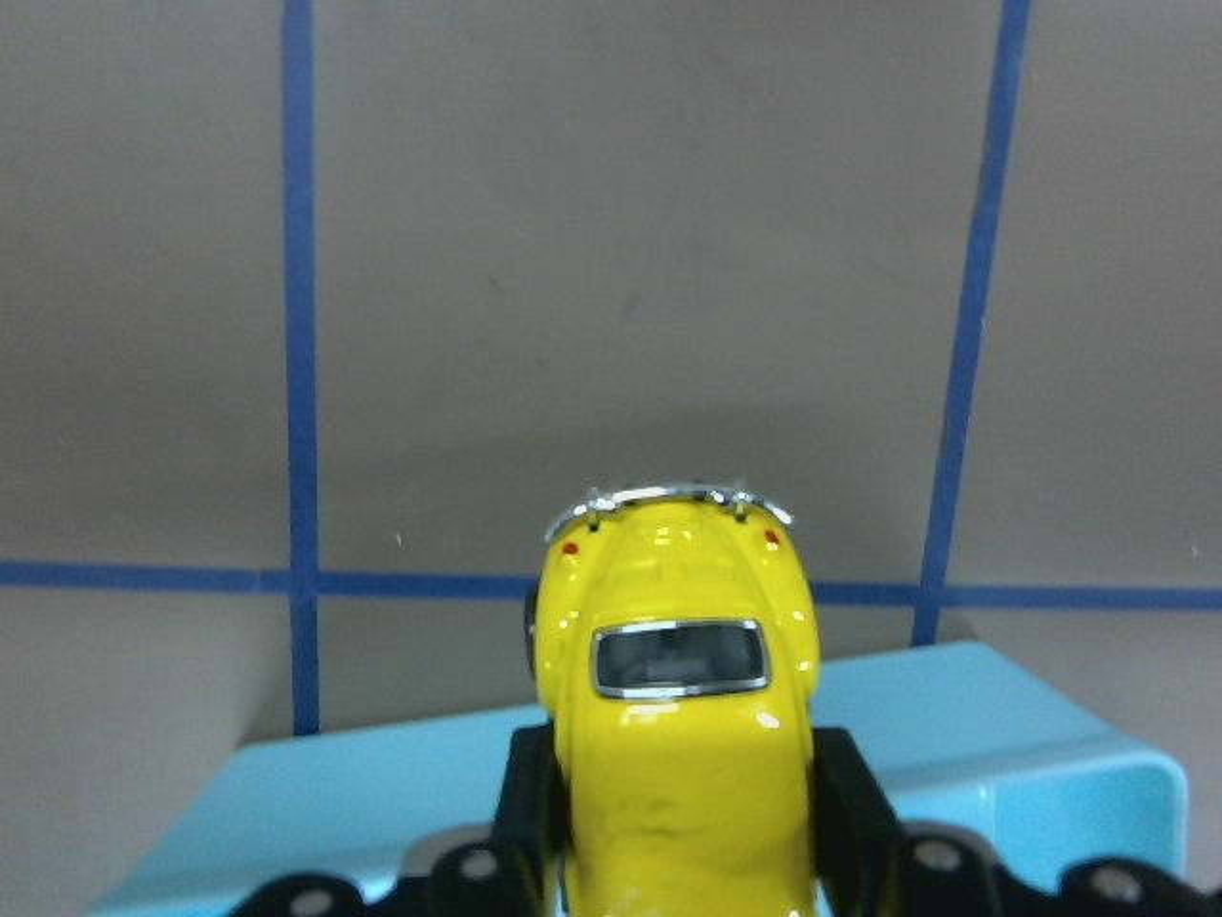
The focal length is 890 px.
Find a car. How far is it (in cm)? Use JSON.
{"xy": [673, 631], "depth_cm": 14.0}
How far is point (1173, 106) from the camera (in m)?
0.312
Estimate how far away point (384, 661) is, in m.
0.339
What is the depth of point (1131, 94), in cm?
31.0
